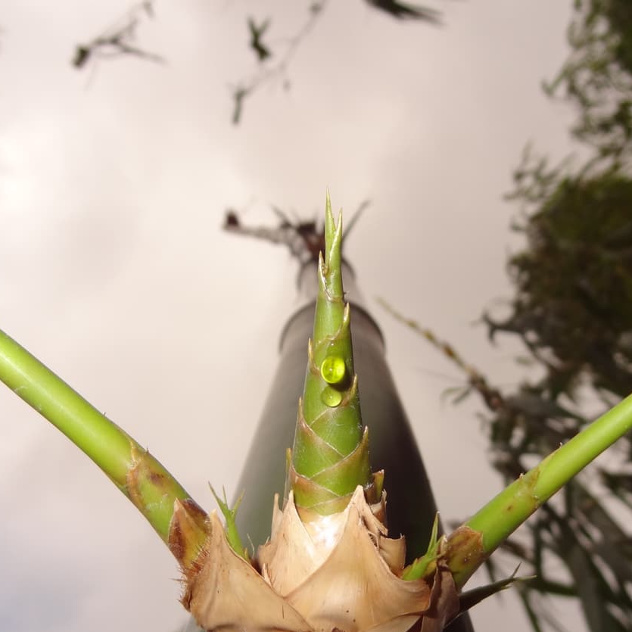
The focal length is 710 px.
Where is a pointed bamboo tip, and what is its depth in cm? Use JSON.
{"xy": [332, 250], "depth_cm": 14.1}
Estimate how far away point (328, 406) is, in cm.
15.2
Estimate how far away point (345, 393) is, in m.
0.15
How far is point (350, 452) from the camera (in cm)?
15.3
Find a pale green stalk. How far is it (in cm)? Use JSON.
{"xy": [328, 401], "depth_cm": 15.2}
